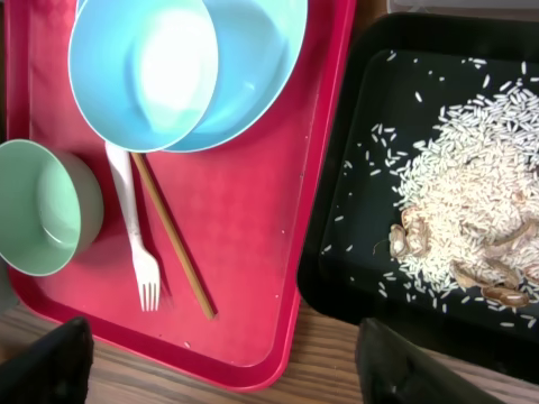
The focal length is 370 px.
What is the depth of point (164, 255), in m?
0.324
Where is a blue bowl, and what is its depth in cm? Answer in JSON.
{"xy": [143, 40], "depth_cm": 29.3}
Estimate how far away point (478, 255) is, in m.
0.231
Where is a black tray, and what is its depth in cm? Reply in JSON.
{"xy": [537, 354], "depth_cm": 22.9}
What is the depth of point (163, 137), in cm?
28.6
